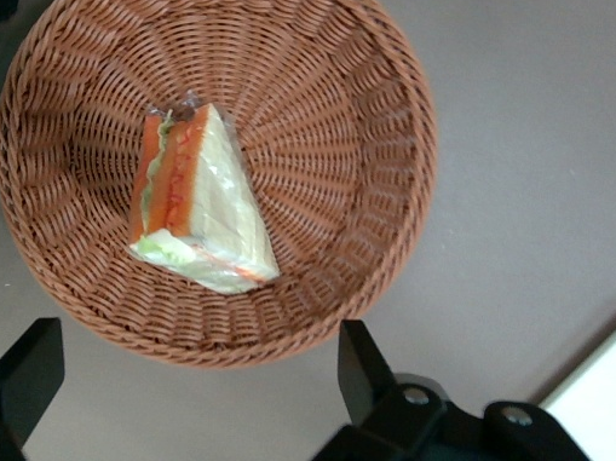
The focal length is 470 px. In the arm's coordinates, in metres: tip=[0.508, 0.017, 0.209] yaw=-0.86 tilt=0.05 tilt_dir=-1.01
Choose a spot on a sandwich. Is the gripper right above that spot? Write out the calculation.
Sandwich: at (196, 202)
Where the gripper would land: (207, 246)
Gap right in the image ≈ -0.005 m
Gap up in the image ≈ 0.023 m
Image right, in the arm's axes = (cos(yaw), sin(yaw)) = (cos(-0.86), sin(-0.86)) = (0.652, -0.758)
Image up, in the arm's axes = (-sin(yaw), cos(yaw)) = (0.758, 0.652)
Move = gap right × image right + gap up × image up = -0.005 × (0.652, -0.758) + 0.023 × (0.758, 0.652) = (0.014, 0.019) m
Goal = tip + move = (0.508, 0.017) + (0.014, 0.019) = (0.522, 0.036) m
Length of the move = √(0.014² + 0.019²) = 0.024 m
Lined up (within 0.02 m)? 0.024 ≥ 0.02, so no
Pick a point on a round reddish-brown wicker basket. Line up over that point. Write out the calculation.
Round reddish-brown wicker basket: at (333, 50)
Where the gripper would land: (207, 246)
Gap right in the image ≈ 0.090 m
Gap up in the image ≈ 0.110 m
Image right, in the arm's axes = (cos(yaw), sin(yaw)) = (cos(-0.86), sin(-0.86)) = (0.652, -0.758)
Image up, in the arm's axes = (-sin(yaw), cos(yaw)) = (0.758, 0.652)
Move = gap right × image right + gap up × image up = 0.090 × (0.652, -0.758) + 0.110 × (0.758, 0.652) = (0.142, 0.004) m
Goal = tip + move = (0.508, 0.017) + (0.142, 0.004) = (0.650, 0.021) m
Length of the move = √(0.142² + 0.004²) = 0.142 m
Lined up to begin with (within 0.02 m)? 0.142 ≥ 0.02, so no
